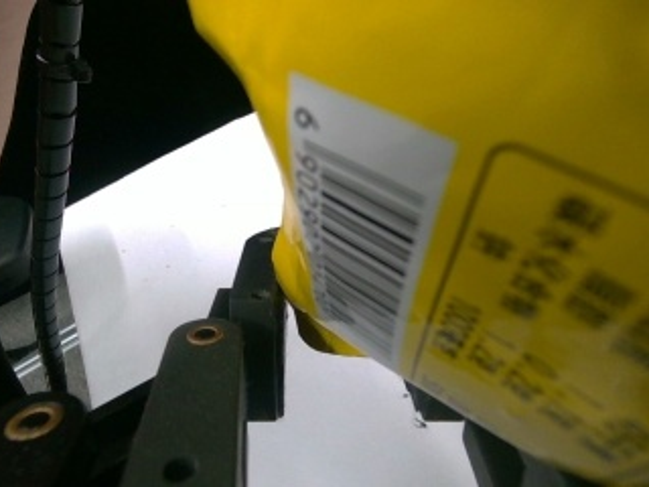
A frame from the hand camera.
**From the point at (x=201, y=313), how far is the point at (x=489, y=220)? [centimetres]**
Around 23.3 centimetres.

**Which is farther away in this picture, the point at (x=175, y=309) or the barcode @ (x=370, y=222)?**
The point at (x=175, y=309).

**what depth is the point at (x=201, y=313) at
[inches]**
Around 10.1 inches.

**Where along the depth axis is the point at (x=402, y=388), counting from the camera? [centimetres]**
Around 20.1 centimetres.

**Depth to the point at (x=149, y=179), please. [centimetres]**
Around 36.4 centimetres.

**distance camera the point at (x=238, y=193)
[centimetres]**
Around 32.4 centimetres.

